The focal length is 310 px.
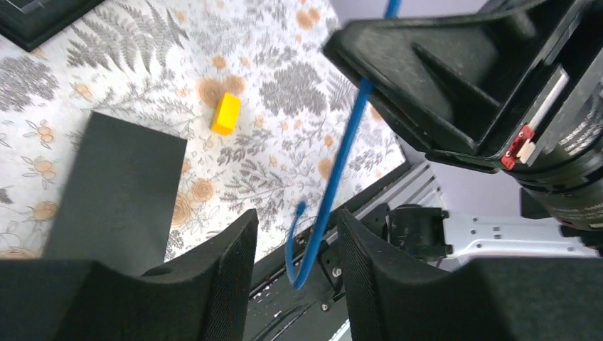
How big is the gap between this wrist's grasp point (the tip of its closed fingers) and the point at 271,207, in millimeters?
293

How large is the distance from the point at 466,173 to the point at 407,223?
355 millimetres

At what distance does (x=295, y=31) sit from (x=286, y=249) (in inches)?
15.72

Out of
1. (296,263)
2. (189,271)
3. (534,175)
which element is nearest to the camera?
(189,271)

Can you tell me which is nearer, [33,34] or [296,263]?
[33,34]

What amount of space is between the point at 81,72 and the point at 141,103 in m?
0.07

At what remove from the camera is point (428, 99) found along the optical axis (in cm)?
13.7

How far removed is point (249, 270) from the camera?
4.94 inches

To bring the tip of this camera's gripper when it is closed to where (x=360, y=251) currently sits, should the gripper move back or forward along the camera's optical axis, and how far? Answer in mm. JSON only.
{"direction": "back", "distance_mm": 55}

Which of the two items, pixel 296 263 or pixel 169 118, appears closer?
pixel 169 118

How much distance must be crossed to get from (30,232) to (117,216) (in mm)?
71

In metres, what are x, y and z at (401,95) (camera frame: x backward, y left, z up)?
(-0.132, -0.043, 0.034)

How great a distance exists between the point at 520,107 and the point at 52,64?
0.42m

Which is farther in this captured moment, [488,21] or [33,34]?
[33,34]

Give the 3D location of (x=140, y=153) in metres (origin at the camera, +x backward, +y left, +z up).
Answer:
(-0.327, 0.175, 0.022)

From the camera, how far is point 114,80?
355 millimetres

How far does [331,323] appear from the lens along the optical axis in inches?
17.34

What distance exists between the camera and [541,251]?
387 millimetres

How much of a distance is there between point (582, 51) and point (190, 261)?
0.19 metres

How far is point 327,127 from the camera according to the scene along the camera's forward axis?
0.55 metres

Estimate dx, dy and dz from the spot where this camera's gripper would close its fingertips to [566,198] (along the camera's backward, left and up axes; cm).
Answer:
(-2.8, -15.7, 0.4)

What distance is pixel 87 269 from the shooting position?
0.04 meters

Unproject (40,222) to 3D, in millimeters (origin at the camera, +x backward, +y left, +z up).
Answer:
(-282, 245, -46)

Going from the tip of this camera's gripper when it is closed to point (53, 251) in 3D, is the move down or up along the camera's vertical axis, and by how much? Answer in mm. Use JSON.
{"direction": "down", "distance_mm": 49}

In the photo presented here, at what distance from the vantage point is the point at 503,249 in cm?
39.2

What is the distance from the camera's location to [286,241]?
0.43 meters

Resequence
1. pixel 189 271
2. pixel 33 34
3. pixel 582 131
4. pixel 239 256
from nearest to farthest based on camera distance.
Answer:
pixel 189 271 → pixel 239 256 → pixel 582 131 → pixel 33 34
